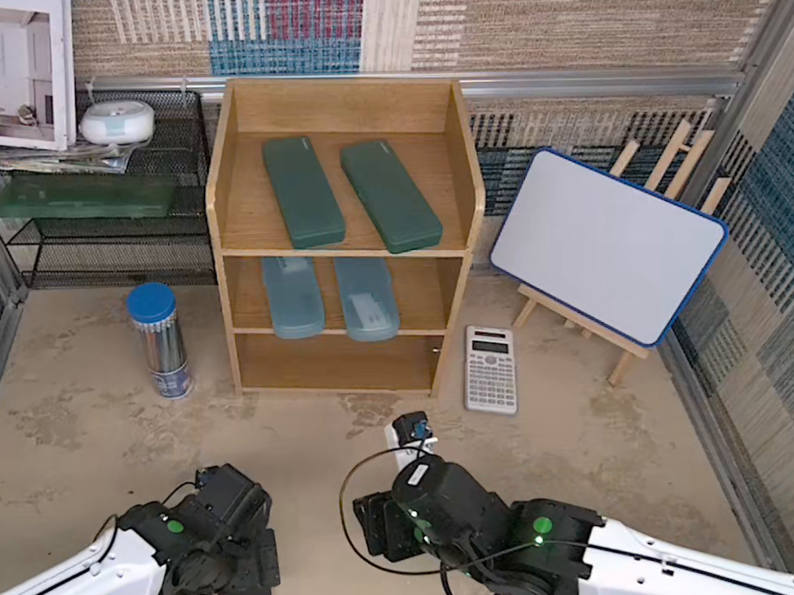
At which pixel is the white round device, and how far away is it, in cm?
(113, 121), 89.0 cm
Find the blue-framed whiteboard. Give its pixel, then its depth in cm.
(635, 258), 94.4 cm
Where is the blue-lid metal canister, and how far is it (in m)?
(151, 307), 0.920 m
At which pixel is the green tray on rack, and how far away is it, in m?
(23, 193), 1.012 m
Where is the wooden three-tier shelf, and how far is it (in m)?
(347, 212), 0.855 m
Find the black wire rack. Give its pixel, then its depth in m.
(44, 251), 1.186 m
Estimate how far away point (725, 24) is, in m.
0.915
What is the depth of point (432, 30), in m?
0.916
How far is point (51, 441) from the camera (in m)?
1.018
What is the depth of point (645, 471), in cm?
98.0
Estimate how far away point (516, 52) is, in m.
0.948
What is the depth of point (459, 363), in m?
1.095
